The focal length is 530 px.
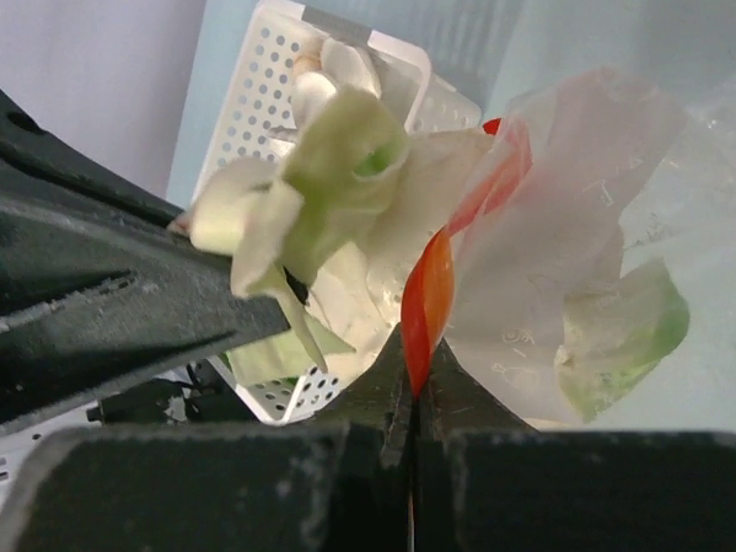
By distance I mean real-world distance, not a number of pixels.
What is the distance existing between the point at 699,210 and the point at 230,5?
21.88 inches

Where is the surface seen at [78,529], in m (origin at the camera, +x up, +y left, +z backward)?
(-0.015, 0.017, -0.033)

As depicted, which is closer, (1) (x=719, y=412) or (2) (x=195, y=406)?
(1) (x=719, y=412)

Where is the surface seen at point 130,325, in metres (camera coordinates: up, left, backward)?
(-0.011, 0.053, -0.125)

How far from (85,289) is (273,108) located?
0.409 m

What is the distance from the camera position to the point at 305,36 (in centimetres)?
47.0

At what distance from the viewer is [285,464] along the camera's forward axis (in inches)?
1.35

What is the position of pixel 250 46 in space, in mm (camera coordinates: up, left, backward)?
(195, 99, -457)

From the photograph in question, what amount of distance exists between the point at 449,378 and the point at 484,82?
34.0 centimetres

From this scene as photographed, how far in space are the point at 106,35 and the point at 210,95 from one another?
132 millimetres

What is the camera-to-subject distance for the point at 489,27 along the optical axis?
38.7cm

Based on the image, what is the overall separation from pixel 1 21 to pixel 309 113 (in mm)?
389

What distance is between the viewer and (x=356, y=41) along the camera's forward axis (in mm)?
370

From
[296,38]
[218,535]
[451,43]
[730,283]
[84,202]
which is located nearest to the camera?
[218,535]

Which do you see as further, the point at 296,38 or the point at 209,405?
the point at 209,405

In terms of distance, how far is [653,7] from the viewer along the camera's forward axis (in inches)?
12.14

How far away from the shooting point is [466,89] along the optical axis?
40.0 centimetres

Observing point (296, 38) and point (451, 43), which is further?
point (296, 38)

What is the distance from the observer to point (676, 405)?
11.51 inches

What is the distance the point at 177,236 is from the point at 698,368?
29.0cm

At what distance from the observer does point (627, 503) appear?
31 millimetres

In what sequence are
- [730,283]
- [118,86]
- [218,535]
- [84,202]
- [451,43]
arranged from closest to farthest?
1. [218,535]
2. [84,202]
3. [730,283]
4. [451,43]
5. [118,86]

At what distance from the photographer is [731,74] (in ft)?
0.912
